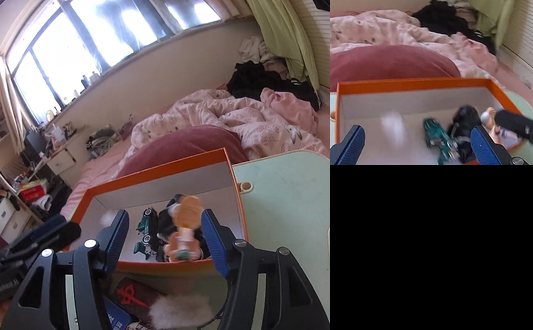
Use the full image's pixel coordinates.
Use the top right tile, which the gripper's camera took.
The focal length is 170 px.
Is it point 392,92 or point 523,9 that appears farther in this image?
point 523,9

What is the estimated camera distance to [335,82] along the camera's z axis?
25.1 cm

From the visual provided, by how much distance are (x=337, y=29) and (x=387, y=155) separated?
0.511 meters

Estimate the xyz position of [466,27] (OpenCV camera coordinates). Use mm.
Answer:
(241, -369, 1057)

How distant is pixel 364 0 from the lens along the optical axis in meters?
0.971

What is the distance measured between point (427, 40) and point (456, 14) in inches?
22.70

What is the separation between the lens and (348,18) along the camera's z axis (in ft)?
1.741

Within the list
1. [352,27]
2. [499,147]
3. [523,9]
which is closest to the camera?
[499,147]

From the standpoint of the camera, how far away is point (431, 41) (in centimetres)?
72.8

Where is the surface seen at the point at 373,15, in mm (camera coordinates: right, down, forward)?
(-264, -312, 678)

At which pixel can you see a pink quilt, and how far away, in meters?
(375, 34), 0.548 meters

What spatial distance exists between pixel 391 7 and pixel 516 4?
0.882m

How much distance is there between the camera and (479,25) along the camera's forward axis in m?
1.129

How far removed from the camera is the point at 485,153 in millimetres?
87

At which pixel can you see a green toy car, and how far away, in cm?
(438, 141), 19.8 cm

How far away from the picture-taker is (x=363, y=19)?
1.967ft

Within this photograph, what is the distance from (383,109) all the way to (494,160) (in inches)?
6.53

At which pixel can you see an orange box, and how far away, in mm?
[414, 84], 210 mm

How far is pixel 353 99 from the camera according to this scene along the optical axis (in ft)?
0.605

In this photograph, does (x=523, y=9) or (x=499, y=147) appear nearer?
(x=499, y=147)
